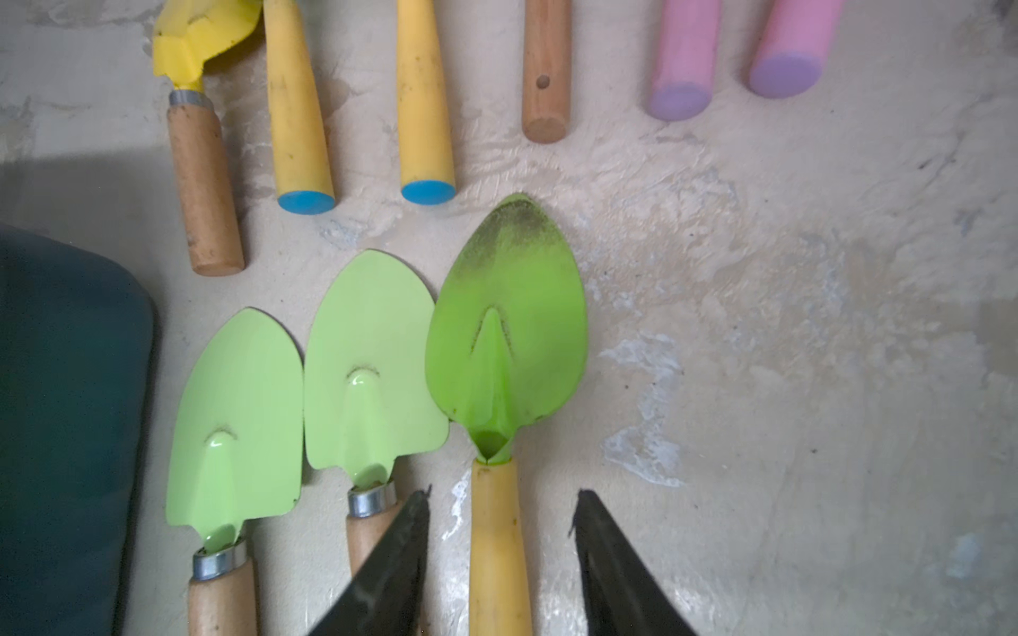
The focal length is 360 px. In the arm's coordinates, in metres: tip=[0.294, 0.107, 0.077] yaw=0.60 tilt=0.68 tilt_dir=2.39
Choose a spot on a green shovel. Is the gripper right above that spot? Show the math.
Green shovel: pixel (507, 334)
Going straight down, the gripper lands at: (530, 469)
Gap right in the image ~ -0.006 m
Gap up in the image ~ 0.051 m
Image right, in the arm's axes = (cos(yaw), sin(yaw)) = (cos(0.60), sin(0.60)) = (0.825, 0.565)
Image up, in the arm's axes = (-sin(yaw), cos(yaw)) = (-0.565, 0.825)
Move = gap right * image right + gap up * image up = -0.006 * (0.825, 0.565) + 0.051 * (-0.565, 0.825) = (-0.034, 0.039) m
Goal = tip + move = (0.294, 0.107) + (-0.034, 0.039) = (0.260, 0.146) m
Distance to move = sqrt((-0.034)**2 + 0.039**2) = 0.052 m
Lined up (within 0.02 m)? 0.052 >= 0.02, so no
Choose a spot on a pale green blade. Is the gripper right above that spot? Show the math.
Pale green blade: pixel (235, 456)
Going straight down, the gripper lands at: (530, 469)
Gap right in the image ~ -0.134 m
Gap up in the image ~ 0.003 m
Image right, in the arm's axes = (cos(yaw), sin(yaw)) = (cos(0.60), sin(0.60)) = (0.825, 0.565)
Image up, in the arm's axes = (-sin(yaw), cos(yaw)) = (-0.565, 0.825)
Move = gap right * image right + gap up * image up = -0.134 * (0.825, 0.565) + 0.003 * (-0.565, 0.825) = (-0.112, -0.073) m
Goal = tip + move = (0.294, 0.107) + (-0.112, -0.073) = (0.182, 0.034) m
Distance to move = sqrt((-0.112)**2 + (-0.073)**2) = 0.134 m
Lined up (within 0.02 m)? 0.134 >= 0.02, so no
